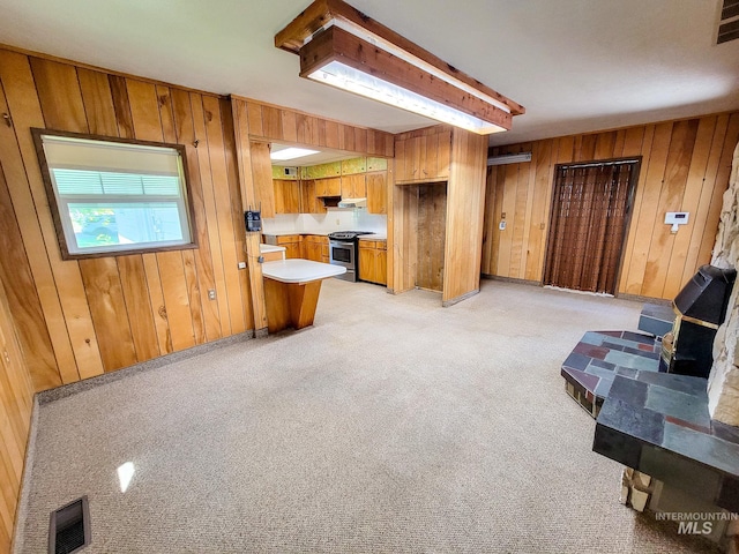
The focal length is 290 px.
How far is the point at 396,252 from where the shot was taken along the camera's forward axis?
4941 mm

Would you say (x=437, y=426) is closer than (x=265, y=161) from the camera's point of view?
Yes

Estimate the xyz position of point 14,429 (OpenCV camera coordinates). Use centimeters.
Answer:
(-200, 86, 163)

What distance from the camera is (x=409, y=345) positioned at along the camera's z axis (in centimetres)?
315

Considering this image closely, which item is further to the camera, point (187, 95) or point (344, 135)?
point (344, 135)

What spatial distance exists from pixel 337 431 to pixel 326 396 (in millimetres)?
396

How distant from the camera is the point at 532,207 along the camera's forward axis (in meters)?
5.15

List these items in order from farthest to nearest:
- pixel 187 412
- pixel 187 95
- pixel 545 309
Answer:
pixel 545 309, pixel 187 95, pixel 187 412

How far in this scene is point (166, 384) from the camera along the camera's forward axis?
98.3 inches

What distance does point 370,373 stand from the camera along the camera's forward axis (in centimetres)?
263

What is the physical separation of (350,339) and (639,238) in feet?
14.9

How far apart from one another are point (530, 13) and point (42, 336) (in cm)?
399

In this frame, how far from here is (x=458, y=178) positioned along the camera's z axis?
4078 millimetres

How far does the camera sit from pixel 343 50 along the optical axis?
1.65 m

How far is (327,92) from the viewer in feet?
8.96

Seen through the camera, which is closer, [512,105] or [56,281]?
[56,281]

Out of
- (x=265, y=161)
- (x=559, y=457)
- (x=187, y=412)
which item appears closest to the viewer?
(x=559, y=457)

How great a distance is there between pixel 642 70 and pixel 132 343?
4.95 metres

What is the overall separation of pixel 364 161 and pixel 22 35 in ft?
14.6

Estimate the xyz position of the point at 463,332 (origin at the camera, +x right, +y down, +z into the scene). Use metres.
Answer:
(1.12, 0.67, 3.45)

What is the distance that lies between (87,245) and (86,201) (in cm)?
36

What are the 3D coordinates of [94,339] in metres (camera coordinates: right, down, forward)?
(-2.33, 0.53, 2.44)

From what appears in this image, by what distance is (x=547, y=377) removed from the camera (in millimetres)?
2504
